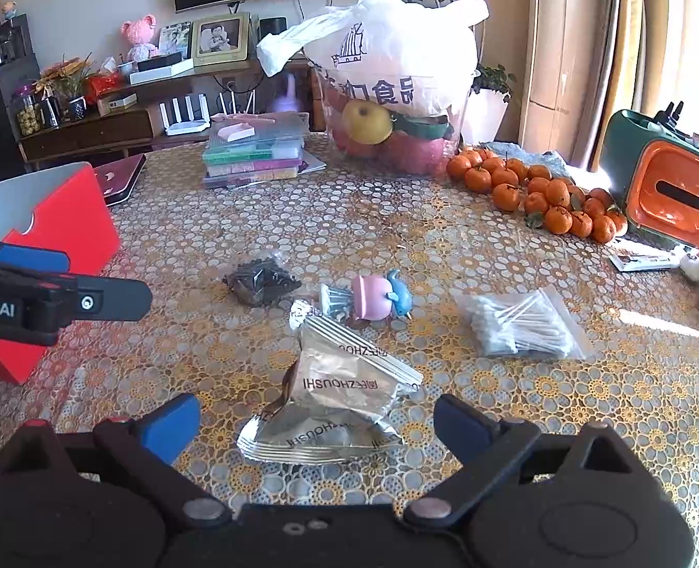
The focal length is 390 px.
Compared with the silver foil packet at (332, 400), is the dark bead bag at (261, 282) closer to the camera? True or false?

False

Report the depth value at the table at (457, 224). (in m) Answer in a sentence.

Seen from the camera, the table at (457, 224) lies at a depth of 0.415 m.

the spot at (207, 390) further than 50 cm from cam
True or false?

False

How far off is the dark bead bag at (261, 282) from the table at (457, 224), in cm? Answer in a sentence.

Measured point to point, the table at (457, 224) and the dark bead bag at (261, 282) are 23.0 cm apart.

